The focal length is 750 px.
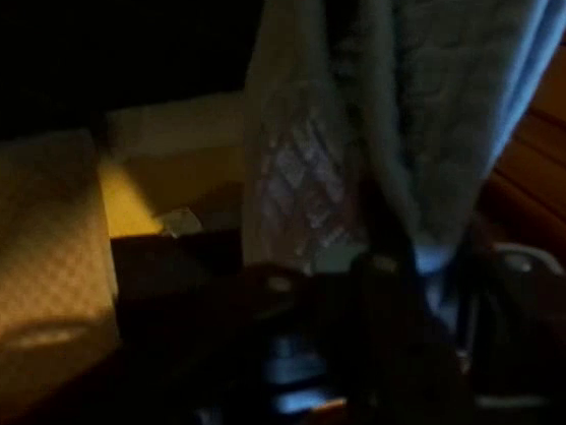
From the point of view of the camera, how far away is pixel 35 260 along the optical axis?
1.437ft

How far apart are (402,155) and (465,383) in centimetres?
6.3

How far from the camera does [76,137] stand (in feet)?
1.381

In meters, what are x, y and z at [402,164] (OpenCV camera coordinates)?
(0.024, -0.010, 0.148)

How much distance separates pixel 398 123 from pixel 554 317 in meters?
0.055

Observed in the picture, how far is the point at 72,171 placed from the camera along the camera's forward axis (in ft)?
1.400

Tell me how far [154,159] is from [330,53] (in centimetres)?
30.2

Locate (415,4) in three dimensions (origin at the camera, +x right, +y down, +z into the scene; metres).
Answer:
(0.027, -0.042, 0.149)

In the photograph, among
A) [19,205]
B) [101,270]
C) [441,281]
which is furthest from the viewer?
[101,270]

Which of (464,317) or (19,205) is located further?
(19,205)

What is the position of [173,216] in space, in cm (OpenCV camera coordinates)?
(-6.9, 0.2, 47.0)

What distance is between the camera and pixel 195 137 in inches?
17.22

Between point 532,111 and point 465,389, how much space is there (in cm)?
59.3

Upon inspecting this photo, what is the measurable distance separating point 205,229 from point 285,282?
0.358 metres

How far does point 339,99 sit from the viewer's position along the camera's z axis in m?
0.159

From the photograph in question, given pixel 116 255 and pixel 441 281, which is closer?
pixel 441 281

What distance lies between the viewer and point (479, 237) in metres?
0.143

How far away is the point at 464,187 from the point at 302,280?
1.49 inches

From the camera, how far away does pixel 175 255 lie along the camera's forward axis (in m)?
0.470

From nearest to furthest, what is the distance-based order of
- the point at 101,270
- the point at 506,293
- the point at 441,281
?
the point at 506,293 < the point at 441,281 < the point at 101,270

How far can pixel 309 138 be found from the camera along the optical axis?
163 mm

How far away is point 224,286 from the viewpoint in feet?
0.399
